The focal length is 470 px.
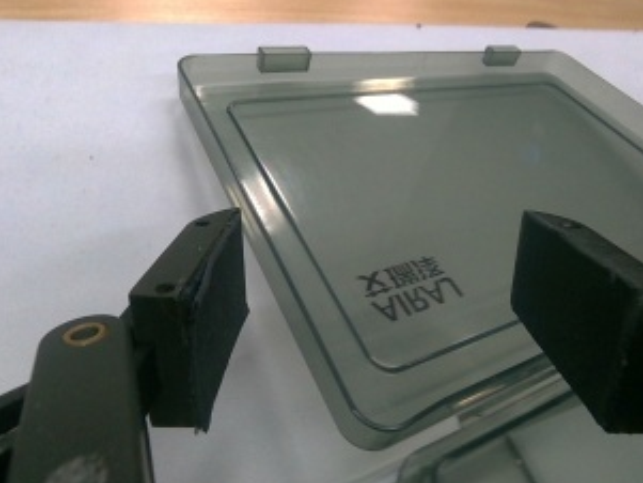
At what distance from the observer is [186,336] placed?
0.07 metres

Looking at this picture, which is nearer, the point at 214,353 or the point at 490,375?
the point at 214,353

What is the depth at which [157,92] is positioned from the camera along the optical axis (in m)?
0.16

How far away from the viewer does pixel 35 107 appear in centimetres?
14.7

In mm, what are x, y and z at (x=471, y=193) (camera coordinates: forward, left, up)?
(177, -58, 19)

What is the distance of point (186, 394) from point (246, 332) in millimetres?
54

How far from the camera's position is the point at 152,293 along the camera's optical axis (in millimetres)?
67

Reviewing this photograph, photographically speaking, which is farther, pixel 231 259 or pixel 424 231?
pixel 424 231

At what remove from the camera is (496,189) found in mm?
183

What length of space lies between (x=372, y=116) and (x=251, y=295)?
0.10m

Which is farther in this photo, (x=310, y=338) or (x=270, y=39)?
(x=270, y=39)

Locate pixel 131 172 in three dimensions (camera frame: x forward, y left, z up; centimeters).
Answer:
(14.3, 5.8, 2.1)

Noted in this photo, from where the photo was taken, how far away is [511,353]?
0.407ft

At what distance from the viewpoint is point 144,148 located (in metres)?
0.15

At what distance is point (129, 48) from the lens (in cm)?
17.4

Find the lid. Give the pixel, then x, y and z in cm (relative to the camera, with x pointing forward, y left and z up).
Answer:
(477, 227), at (16.7, -5.7, 0.5)

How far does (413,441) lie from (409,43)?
0.19 metres

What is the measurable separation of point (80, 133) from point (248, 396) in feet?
0.32
